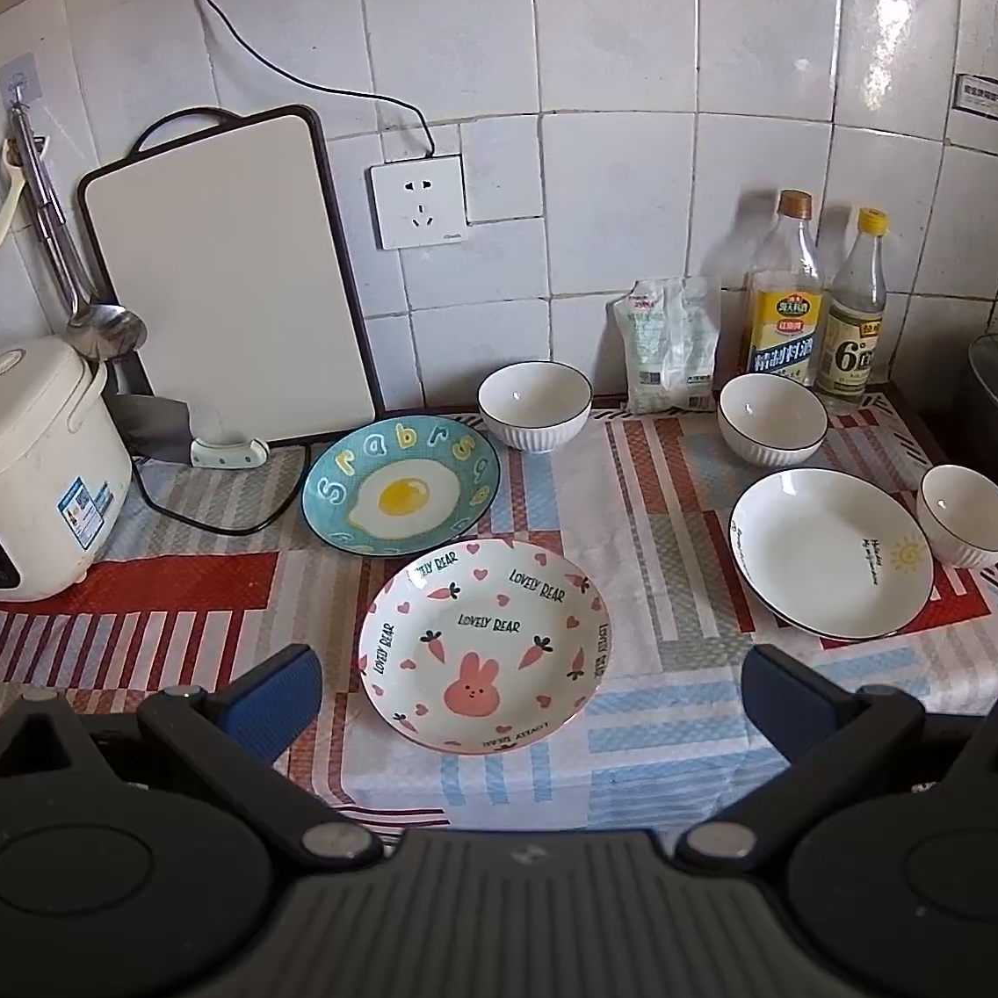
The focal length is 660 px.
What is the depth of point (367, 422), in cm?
71.8
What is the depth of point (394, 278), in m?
0.651
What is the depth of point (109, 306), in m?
0.564
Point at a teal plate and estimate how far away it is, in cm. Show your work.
Pixel: (397, 488)
Endpoints: (302, 499), (499, 474)
Size in pixels = sqrt((499 - 302)^2 + (499 - 474)^2) = 199 px
Real size: about 20.0 cm
Distance = focal length * real size / size in pixels = 660 * 20.0 / 199 = 66.3 cm
